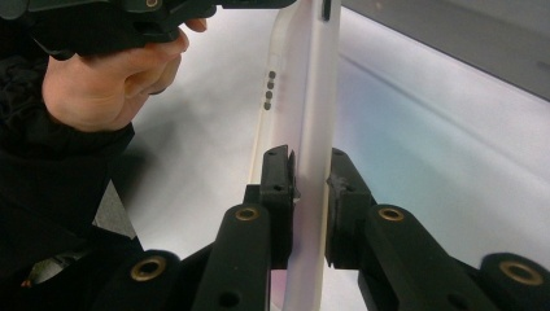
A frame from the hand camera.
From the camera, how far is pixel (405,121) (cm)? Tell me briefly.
Close to 20.3 cm.
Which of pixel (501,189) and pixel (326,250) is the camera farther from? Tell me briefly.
Pixel (501,189) is farther.
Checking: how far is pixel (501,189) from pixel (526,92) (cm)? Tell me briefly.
6.6 cm or so.
